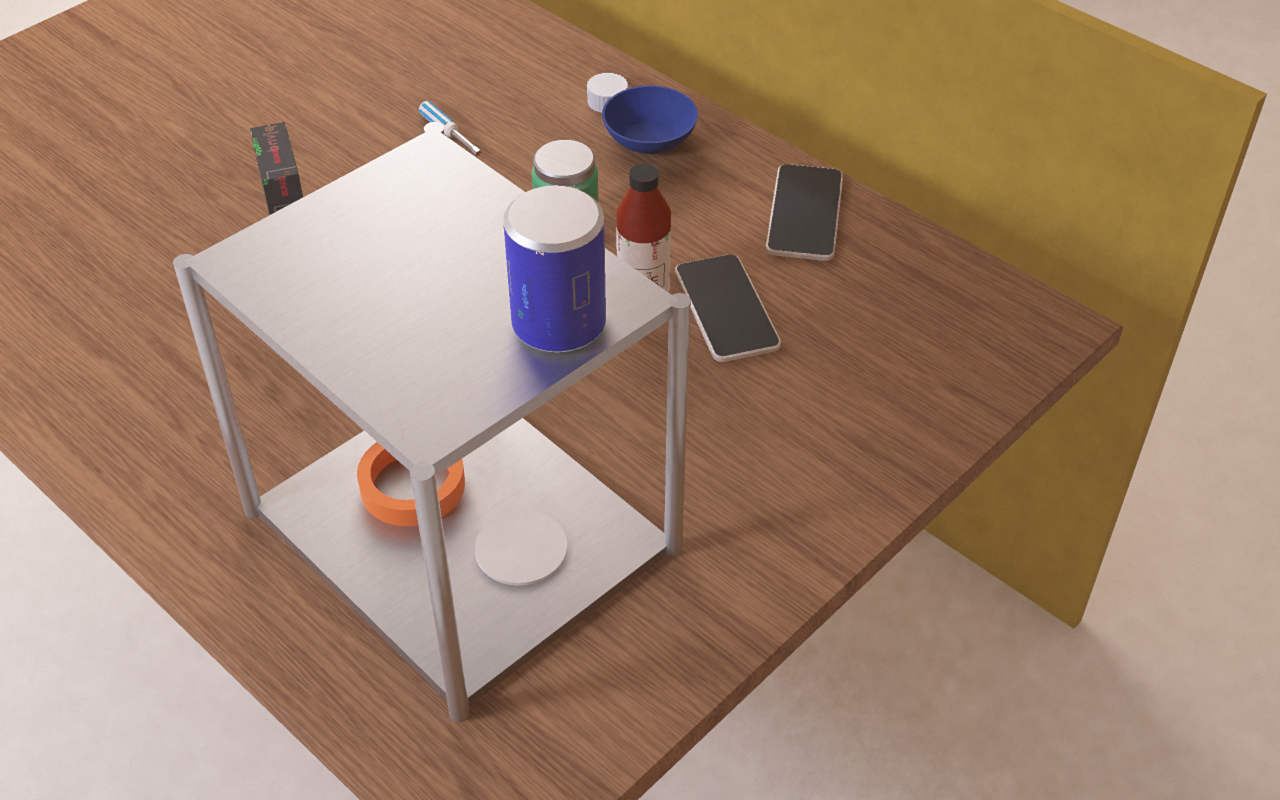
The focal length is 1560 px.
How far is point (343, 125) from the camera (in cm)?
192.8
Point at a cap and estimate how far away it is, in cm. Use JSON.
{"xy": [604, 89], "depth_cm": 193.8}
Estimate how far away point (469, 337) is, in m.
1.21
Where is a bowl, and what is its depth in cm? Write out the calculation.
Position in the image: (649, 118)
Edge pixels: (603, 119), (696, 119)
Apparent size = 696 − 603 = 93 px
Real size ≈ 11.3 cm
Distance = focal length × real size / apparent size = 1560 × 11.3 / 93 = 189.5 cm
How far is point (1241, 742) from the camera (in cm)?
213.5
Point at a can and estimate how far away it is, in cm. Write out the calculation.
Position in the image: (556, 268)
Edge pixels: (552, 186), (559, 351)
Apparent size = √((559 − 552)² + (351 − 186)²) = 165 px
Real size ≈ 12.5 cm
Distance = focal length × real size / apparent size = 1560 × 12.5 / 165 = 118.2 cm
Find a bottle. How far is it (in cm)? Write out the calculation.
Position in the image: (645, 226)
Edge pixels: (616, 228), (670, 228)
Apparent size = 670 − 616 = 54 px
Real size ≈ 5.6 cm
Distance = focal length × real size / apparent size = 1560 × 5.6 / 54 = 161.8 cm
